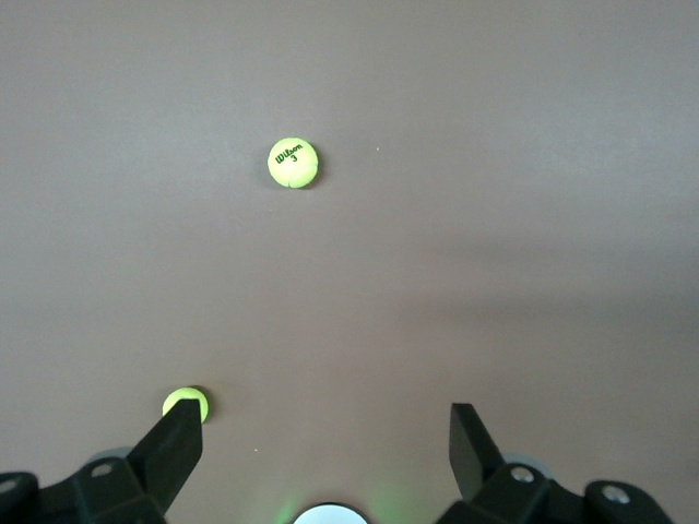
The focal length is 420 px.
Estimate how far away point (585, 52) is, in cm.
59.1
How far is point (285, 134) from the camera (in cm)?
61.9
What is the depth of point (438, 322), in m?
0.665
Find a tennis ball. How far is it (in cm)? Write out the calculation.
Location: (294, 163)
Endpoints: (268, 163), (318, 163)
Apparent span = 318 - 268 = 50 px
Actual span ≈ 6.8 cm
Distance from the camera = focal length × actual span / apparent span = 420 × 6.8 / 50 = 57.1 cm
